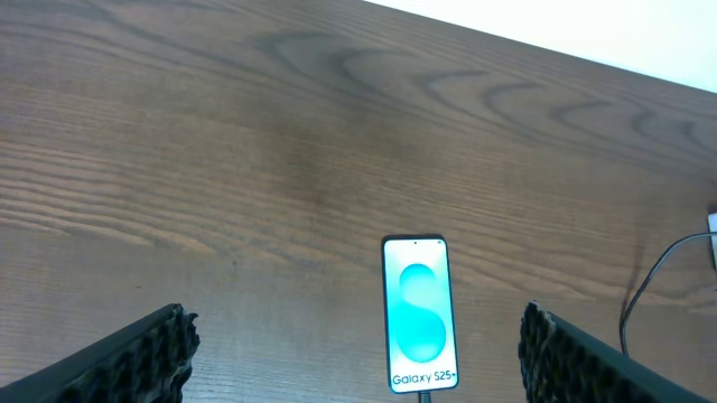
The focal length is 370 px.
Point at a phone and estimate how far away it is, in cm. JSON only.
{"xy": [421, 353], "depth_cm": 37.9}
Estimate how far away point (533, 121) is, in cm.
49.0
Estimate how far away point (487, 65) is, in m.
0.49
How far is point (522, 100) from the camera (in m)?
0.49
